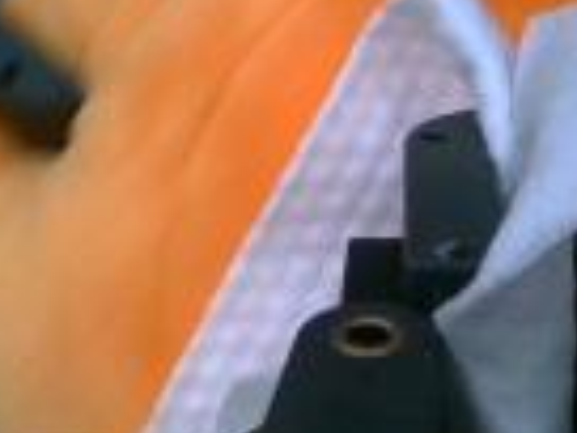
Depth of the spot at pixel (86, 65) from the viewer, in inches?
Roughly 5.5 inches.
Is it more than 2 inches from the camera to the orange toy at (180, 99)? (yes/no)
yes
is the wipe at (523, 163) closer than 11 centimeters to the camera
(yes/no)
yes
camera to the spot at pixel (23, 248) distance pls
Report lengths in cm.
Maybe 14.0 centimeters.
